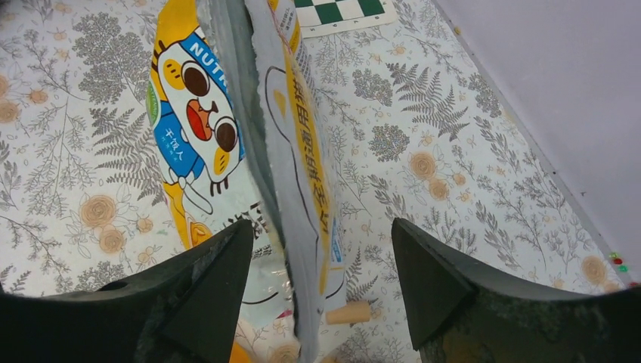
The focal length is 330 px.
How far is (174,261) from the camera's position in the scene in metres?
0.10

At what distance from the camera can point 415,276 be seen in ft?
0.37

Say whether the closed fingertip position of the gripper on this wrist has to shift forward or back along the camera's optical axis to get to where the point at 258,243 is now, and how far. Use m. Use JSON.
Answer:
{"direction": "forward", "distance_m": 0.088}

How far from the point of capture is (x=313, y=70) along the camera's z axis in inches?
19.16

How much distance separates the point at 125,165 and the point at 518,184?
0.55 metres

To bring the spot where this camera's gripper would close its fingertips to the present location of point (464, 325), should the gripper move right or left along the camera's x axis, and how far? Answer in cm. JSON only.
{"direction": "right", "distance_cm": 3.3}

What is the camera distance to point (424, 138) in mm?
485

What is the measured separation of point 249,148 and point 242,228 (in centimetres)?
4.0

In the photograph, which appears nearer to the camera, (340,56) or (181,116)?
(181,116)

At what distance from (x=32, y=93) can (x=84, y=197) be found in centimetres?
15.9

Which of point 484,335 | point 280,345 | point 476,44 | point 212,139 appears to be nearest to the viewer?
point 484,335

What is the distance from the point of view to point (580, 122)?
456 millimetres

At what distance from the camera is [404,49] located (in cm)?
52.2

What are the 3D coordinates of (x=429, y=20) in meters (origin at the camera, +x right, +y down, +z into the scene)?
(0.178, -0.276, 0.545)

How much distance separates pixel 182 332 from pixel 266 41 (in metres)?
0.15

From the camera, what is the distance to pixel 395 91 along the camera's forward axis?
0.50 m

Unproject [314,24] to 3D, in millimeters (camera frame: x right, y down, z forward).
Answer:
(-15, -250, 506)

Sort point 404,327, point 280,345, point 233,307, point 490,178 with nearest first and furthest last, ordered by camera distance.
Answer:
1. point 233,307
2. point 280,345
3. point 404,327
4. point 490,178

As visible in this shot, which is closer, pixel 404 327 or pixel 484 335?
pixel 484 335

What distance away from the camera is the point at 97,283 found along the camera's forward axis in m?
0.37

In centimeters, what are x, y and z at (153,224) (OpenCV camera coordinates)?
(-20.7, 4.8, 39.7)

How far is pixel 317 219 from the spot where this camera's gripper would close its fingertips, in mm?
40

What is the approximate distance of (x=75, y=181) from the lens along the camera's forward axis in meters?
0.40

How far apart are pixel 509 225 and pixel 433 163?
0.461ft

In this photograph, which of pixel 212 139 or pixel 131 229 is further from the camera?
pixel 131 229

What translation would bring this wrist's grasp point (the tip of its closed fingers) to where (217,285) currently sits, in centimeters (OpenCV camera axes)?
(-3.2, 1.3, -4.9)

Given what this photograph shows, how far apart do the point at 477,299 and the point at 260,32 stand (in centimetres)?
16.3
